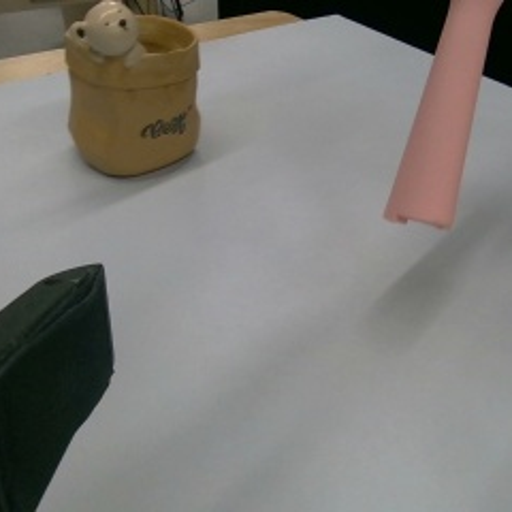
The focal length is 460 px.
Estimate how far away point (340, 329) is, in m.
0.233
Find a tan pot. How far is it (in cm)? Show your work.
Pixel: (135, 114)
Edge pixels: (72, 97), (196, 94)
Span in pixels = sqrt((196 - 72)^2 + (97 - 94)^2) = 124 px
Actual span ≈ 7.5 cm
Depth = focal length * actual span / span in pixels = 460 * 7.5 / 124 = 27.8 cm
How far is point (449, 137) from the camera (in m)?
0.200
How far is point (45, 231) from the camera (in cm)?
25.7
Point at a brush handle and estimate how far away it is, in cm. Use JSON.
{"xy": [427, 182], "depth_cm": 20.0}
